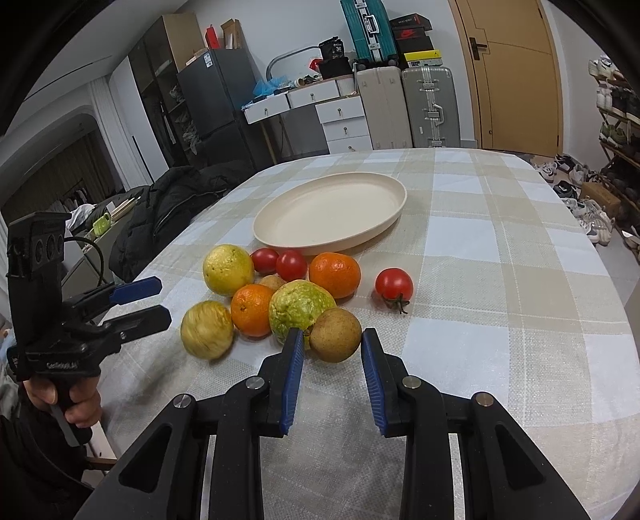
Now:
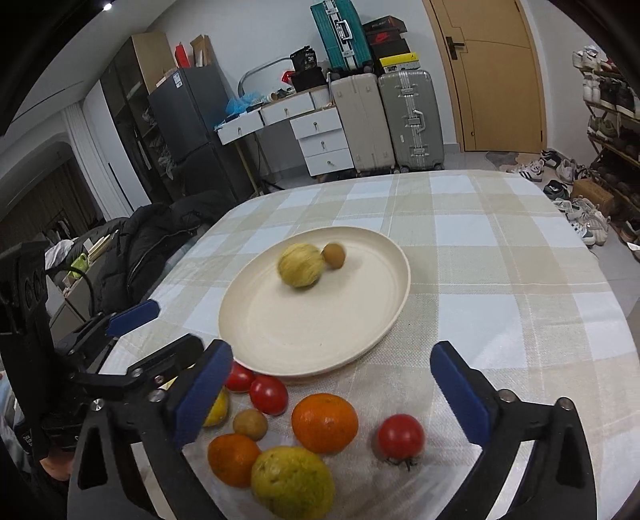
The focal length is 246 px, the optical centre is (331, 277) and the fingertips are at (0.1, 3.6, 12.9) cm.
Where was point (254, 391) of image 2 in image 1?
[280, 263]
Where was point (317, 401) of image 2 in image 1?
[329, 254]
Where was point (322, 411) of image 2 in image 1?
[332, 259]
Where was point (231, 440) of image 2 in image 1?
[253, 287]
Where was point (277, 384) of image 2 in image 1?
[299, 255]
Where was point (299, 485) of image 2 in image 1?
[309, 298]
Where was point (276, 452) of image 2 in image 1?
[290, 284]
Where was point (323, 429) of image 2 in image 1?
[333, 271]
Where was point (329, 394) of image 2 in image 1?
[339, 254]
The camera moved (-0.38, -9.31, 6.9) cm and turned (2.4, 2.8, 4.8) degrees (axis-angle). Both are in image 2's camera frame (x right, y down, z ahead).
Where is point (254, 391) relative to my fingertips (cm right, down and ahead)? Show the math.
Match in image 1: (280, 263)
Lens distortion: too large to triangulate
Depth ≈ 17.2 cm
Right of the camera ≈ -6.1 cm
Down from the camera ≈ 9.0 cm
Offset = (right, down, depth) - fingertips = (-6.1, 9.0, 17.2) - (0.1, 3.6, 12.9) = (-6.2, 5.4, 4.3) cm
Between the fingers? no
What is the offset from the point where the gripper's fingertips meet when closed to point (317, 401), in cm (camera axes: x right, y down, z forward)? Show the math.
Match in image 1: (329, 254)
Lens distortion: too large to triangulate
Depth ≈ 14.8 cm
Right of the camera ≈ -0.9 cm
Down from the camera ≈ 8.2 cm
Offset = (right, down, depth) - fingertips = (-0.9, 8.2, 14.8) - (0.1, 3.6, 12.9) = (-1.0, 4.6, 1.9) cm
Between the fingers? no
